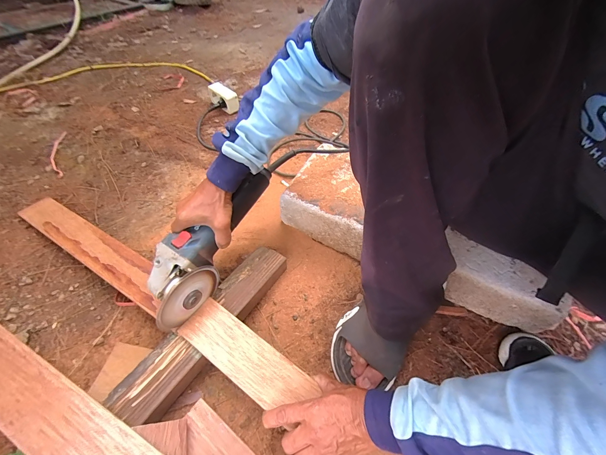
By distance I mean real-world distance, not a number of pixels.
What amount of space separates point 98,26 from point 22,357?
168.6 centimetres

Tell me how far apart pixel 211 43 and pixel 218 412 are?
143.7cm

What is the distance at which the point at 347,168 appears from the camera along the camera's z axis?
0.560 m

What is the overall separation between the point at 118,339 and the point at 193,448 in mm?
213

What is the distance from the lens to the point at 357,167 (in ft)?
0.810

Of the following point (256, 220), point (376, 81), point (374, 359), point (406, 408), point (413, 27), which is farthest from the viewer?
point (256, 220)

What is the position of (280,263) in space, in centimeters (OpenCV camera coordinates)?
(-4.2, 6.5, 49.3)

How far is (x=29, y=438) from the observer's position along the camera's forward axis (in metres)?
0.288

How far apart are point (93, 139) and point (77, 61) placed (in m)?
0.630

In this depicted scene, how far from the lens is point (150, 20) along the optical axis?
147.0 cm

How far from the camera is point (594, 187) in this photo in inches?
8.65

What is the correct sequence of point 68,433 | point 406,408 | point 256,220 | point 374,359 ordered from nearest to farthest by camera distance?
point 406,408, point 68,433, point 374,359, point 256,220

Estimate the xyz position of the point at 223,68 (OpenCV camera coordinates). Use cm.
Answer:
(-31.2, -62.5, 106.2)

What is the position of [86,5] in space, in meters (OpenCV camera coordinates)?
(-1.196, -1.222, 1.487)

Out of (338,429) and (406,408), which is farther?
(338,429)

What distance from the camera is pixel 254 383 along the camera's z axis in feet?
1.206

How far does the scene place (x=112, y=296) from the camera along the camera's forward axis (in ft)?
1.609

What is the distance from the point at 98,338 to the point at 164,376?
16.0 centimetres

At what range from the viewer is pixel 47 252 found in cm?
54.5

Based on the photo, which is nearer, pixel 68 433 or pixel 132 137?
pixel 68 433

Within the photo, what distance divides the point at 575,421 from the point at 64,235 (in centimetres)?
76.3

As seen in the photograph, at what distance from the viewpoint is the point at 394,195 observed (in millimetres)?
219

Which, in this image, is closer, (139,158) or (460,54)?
(460,54)
